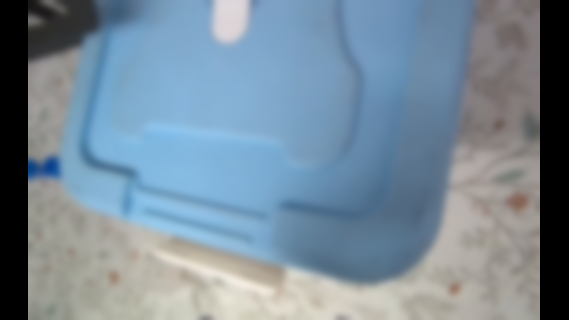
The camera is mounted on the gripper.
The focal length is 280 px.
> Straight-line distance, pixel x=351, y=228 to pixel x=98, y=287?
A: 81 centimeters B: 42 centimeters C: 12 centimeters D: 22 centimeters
B
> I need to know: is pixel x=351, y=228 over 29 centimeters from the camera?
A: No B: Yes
A
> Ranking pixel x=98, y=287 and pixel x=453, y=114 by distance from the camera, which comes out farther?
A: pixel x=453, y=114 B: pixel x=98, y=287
B
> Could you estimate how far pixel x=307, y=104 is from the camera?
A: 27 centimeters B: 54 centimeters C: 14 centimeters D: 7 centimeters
C
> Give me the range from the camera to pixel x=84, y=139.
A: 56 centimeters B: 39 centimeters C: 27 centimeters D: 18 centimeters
D
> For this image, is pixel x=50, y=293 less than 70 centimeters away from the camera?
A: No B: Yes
B
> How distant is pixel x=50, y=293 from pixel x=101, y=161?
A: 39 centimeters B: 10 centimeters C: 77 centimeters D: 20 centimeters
A
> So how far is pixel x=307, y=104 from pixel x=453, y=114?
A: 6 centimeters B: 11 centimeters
A
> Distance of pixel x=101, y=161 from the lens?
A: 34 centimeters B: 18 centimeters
B
